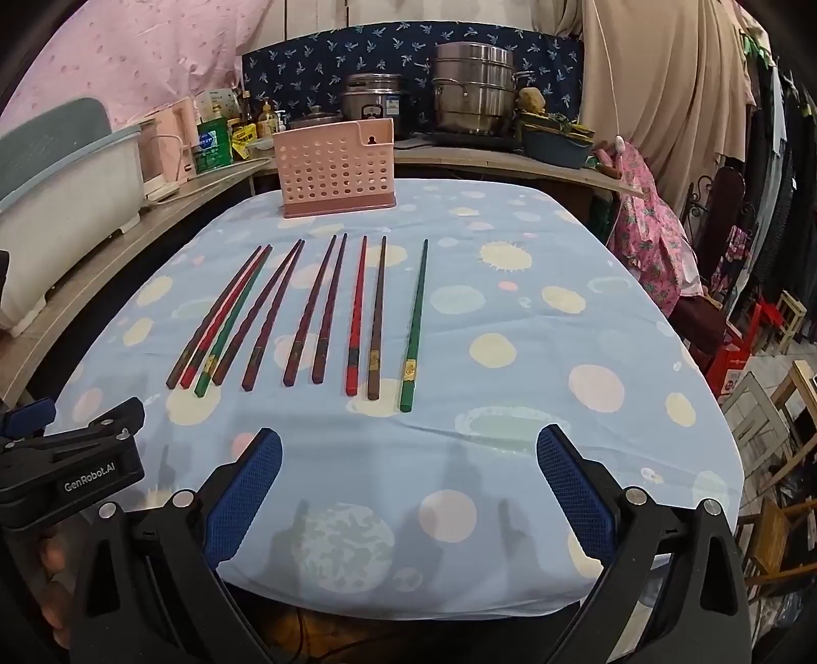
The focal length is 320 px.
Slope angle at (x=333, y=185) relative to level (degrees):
89
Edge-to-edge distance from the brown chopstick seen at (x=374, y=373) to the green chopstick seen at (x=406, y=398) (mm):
14
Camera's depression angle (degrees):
41
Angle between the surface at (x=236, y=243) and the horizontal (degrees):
0
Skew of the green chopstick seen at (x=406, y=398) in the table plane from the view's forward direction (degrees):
6
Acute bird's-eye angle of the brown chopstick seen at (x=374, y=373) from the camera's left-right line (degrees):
88
